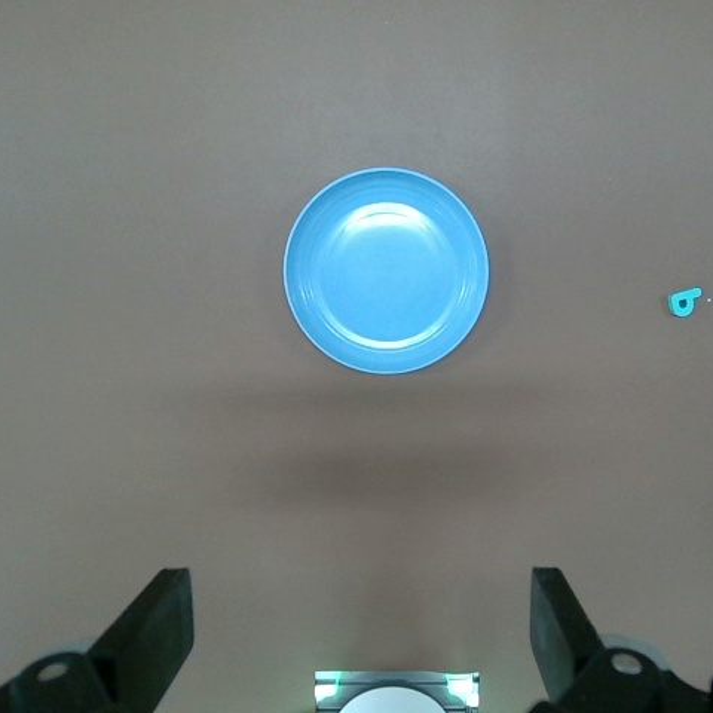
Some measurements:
What's the depth of the blue plate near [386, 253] in this frame in inches? Format: JSON
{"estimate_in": 22.4}
up or down, tool frame, gripper line to the blue plate, how far
Answer in inches. Format: JSON Use signs: + is up.
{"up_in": 5.3}
